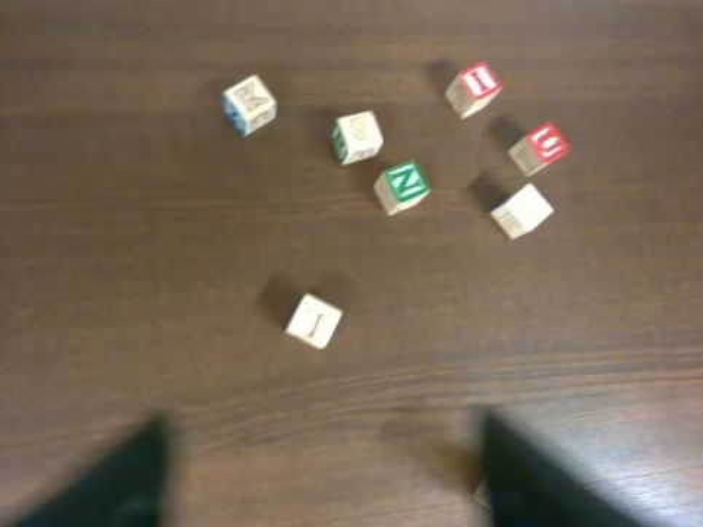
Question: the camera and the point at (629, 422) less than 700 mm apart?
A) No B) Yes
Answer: B)

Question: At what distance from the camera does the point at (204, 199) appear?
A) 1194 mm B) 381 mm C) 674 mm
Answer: B)

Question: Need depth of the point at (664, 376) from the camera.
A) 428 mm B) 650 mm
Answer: A)

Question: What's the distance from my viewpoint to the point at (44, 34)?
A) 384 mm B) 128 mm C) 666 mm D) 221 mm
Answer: A)

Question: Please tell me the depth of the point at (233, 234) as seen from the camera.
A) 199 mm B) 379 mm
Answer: B)

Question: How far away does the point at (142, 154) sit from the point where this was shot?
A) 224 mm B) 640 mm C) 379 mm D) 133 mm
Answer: C)

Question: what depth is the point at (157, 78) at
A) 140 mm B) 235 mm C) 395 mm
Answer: C)

